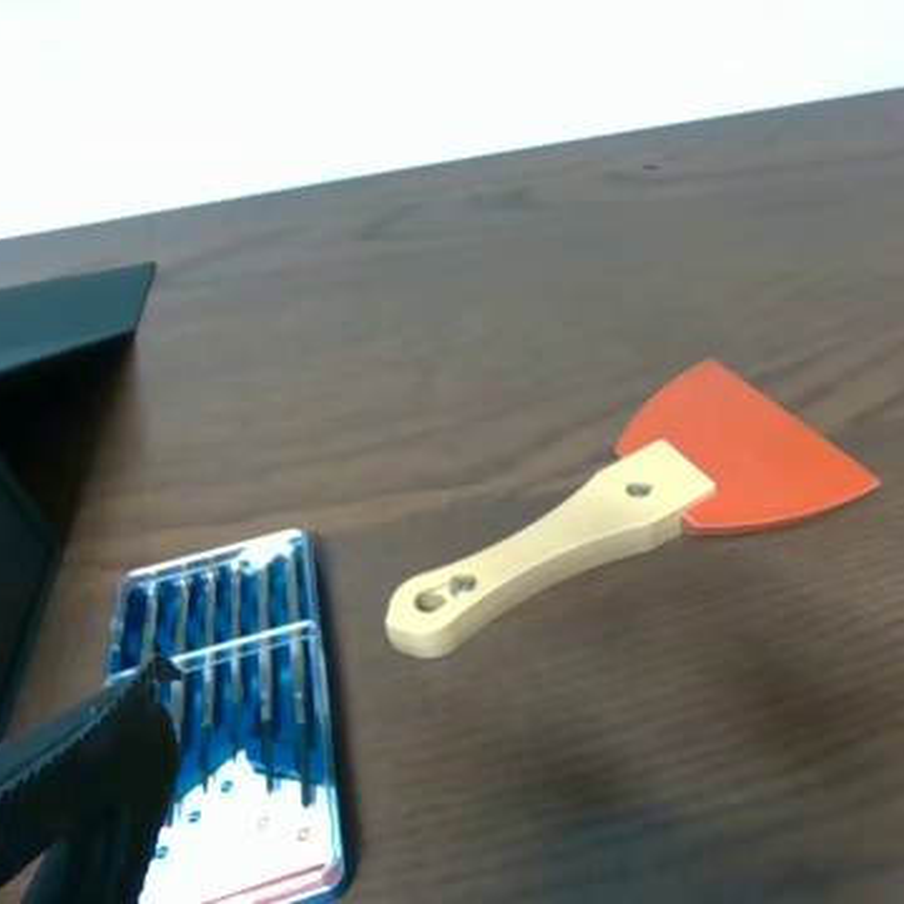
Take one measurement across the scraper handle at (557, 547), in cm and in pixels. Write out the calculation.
Actual span: about 12.8 cm
Edges: (393, 639), (698, 470)
Span in the image = sqrt((698 - 393)^2 + (639 - 470)^2) = 349 px
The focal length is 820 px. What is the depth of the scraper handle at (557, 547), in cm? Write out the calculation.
Depth = focal length * actual span / span in the image = 820 * 12.8 / 349 = 30.1 cm
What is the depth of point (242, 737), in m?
0.260
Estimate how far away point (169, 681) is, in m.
0.276
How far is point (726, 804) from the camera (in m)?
0.233
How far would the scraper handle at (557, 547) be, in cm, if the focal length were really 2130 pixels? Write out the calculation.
Depth = focal length * actual span / span in the image = 2130 * 12.8 / 349 = 78.1 cm
